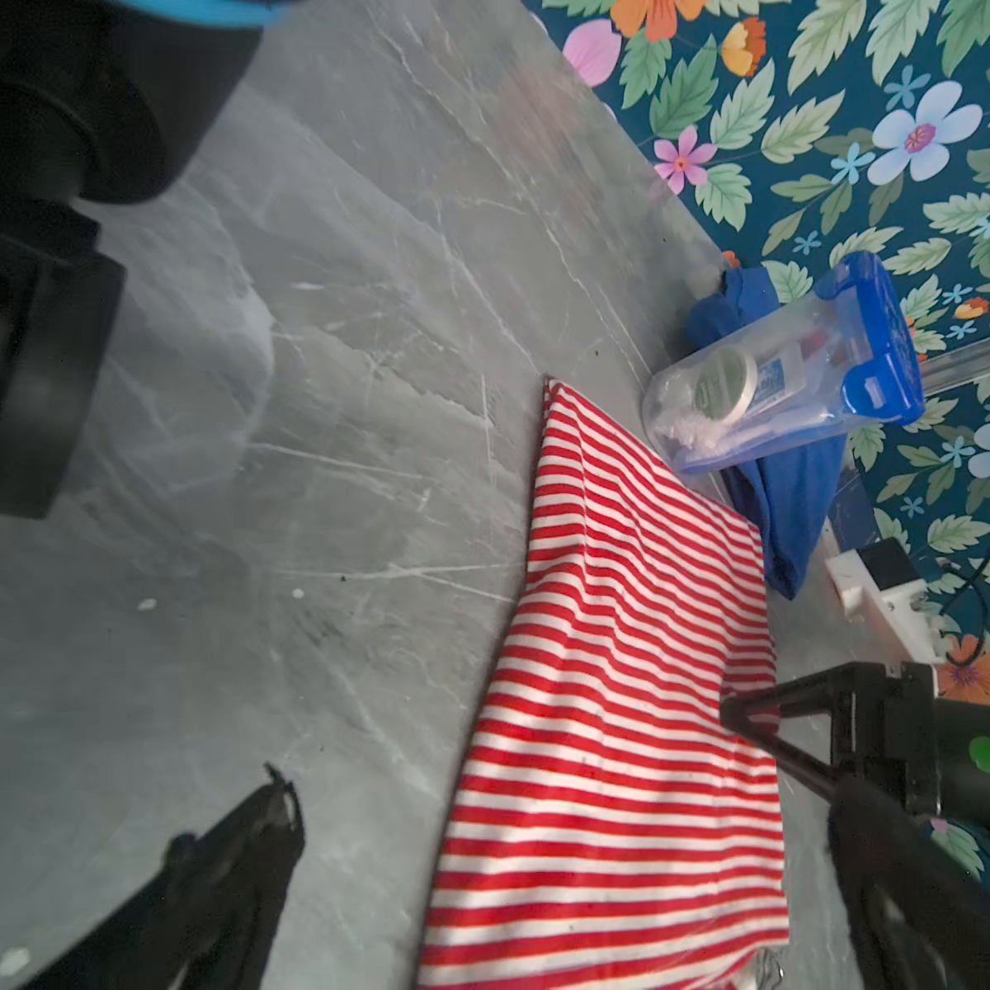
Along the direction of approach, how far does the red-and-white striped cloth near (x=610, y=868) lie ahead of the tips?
8.7 cm
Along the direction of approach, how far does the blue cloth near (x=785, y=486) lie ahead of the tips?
37.2 cm
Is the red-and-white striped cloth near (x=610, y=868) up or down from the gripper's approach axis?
down
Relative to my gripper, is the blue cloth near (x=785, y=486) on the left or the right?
right
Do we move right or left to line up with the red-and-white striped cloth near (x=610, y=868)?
right
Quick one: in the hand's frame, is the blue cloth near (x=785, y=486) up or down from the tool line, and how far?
down by 11.8 cm
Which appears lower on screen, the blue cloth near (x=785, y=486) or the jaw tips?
the jaw tips
